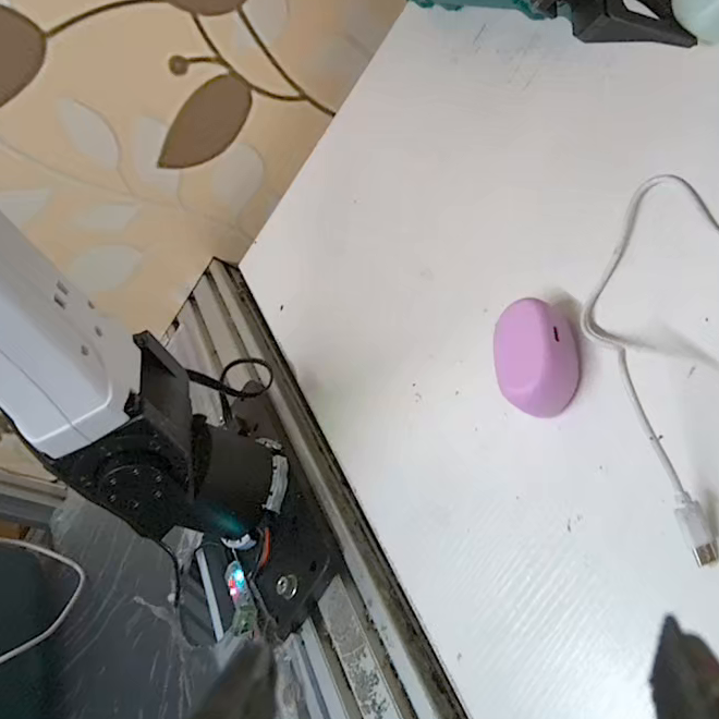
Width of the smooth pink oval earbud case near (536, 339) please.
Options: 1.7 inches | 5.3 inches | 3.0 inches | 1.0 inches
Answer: 1.7 inches
